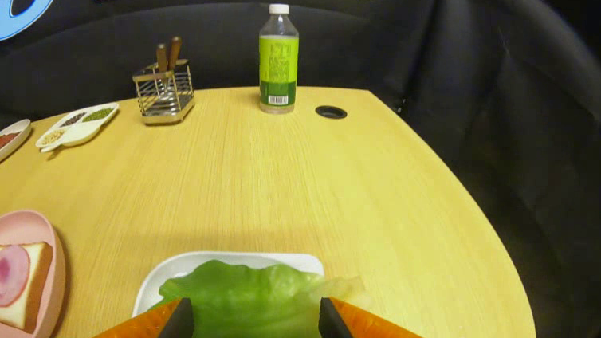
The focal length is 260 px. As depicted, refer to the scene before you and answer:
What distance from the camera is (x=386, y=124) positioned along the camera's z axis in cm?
44.2

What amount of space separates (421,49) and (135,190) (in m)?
0.863

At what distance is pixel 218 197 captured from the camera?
253 millimetres

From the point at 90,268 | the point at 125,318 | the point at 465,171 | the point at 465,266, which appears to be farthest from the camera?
the point at 465,171

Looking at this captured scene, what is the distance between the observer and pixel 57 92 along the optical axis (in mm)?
434

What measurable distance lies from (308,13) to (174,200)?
1.932 feet

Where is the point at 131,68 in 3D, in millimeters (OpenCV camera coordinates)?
(-383, -294, 489)

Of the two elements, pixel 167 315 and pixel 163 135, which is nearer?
pixel 167 315

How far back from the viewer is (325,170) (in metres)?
0.307

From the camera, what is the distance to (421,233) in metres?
0.237

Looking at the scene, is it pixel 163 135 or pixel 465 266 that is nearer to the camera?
pixel 465 266

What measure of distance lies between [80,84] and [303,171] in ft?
2.041

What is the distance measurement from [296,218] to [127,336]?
18.4 cm

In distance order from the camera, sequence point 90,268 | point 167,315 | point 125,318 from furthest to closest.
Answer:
point 90,268 → point 125,318 → point 167,315

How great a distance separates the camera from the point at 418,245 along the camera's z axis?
0.735 feet

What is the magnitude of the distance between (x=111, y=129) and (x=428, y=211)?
0.505 meters

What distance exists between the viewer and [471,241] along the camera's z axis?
231 millimetres

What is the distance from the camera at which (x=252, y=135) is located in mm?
365

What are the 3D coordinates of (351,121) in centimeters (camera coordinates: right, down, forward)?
(8.8, -9.3, 43.5)

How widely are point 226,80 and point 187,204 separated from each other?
0.464 meters

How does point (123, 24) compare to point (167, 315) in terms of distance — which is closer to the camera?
point (167, 315)

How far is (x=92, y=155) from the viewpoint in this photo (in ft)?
0.993

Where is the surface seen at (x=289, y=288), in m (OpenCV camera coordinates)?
(-0.005, 0.091, 0.158)
